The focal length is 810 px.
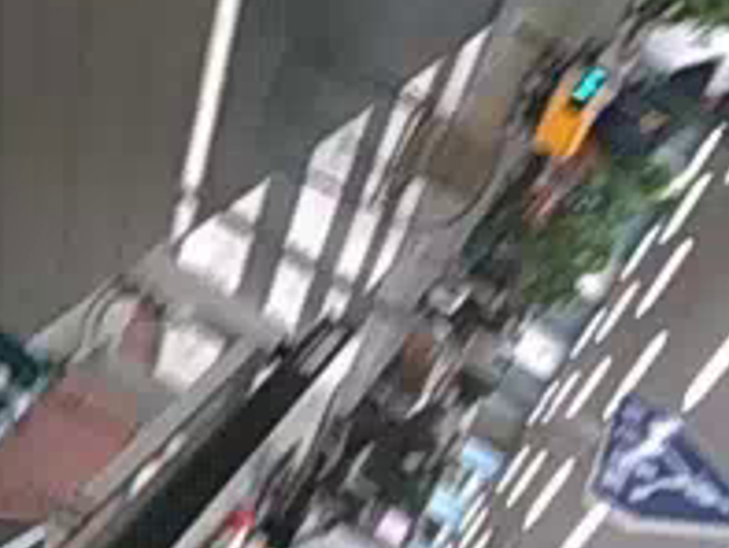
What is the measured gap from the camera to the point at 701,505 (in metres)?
2.090

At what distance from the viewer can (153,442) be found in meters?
1.796

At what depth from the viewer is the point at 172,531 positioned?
63.67 inches

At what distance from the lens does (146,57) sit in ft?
2.483

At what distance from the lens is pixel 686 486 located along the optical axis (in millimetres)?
2108

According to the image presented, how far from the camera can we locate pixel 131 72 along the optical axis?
747 mm
